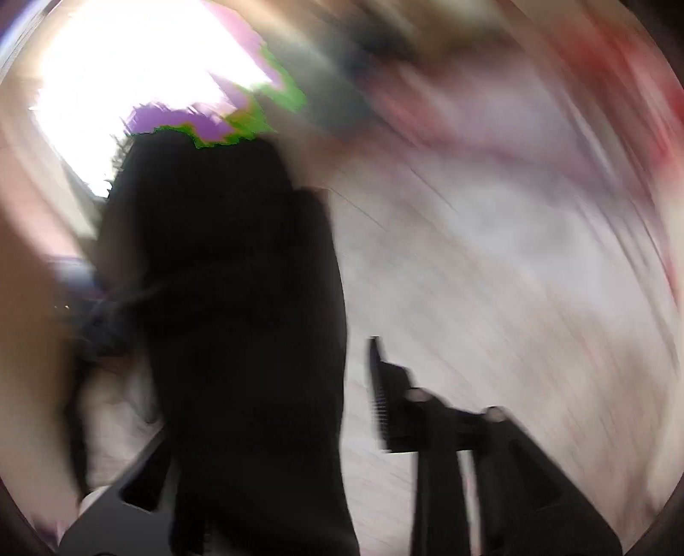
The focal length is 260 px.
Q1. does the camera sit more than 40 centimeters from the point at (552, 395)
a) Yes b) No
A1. b

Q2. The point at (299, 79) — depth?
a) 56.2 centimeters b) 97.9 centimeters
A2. a

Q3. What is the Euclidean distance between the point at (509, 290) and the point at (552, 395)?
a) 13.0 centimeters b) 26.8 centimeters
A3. a

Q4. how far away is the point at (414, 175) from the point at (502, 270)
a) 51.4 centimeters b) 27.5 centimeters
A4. b

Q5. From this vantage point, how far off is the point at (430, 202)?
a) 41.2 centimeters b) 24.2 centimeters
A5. a

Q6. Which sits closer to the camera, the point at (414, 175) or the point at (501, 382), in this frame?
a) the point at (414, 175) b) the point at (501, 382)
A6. b

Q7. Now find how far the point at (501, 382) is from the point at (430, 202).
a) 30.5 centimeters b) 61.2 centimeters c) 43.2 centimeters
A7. a

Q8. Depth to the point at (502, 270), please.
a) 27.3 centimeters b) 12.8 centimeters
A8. a

